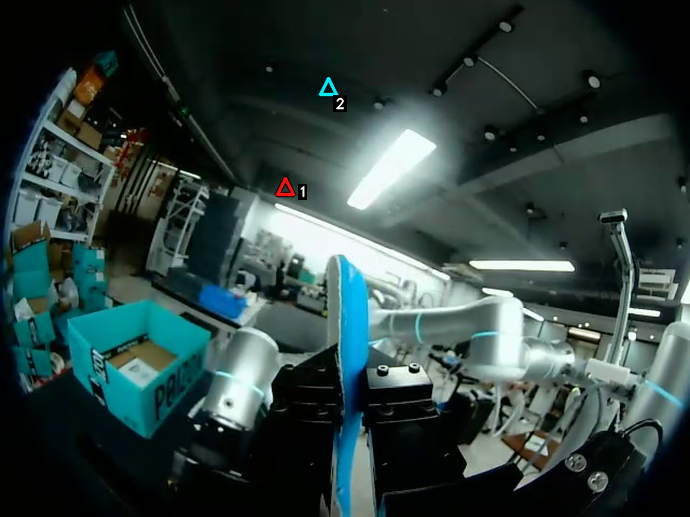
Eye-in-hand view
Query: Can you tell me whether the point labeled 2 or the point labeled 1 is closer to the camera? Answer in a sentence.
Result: Comparing the point labeled 2 and the point labeled 1, the smaller distance from the camera belongs to the point labeled 2.
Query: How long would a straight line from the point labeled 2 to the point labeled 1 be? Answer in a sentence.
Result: Going straight from the point labeled 2 to the point labeled 1 covers 283cm.
